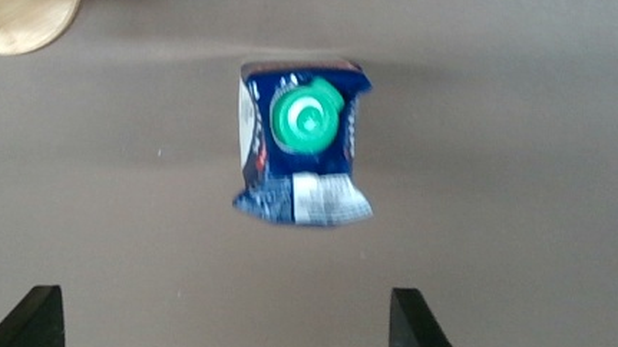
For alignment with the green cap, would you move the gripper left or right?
That's right.
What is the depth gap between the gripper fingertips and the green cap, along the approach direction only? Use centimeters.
10.4 cm in the pointing direction.
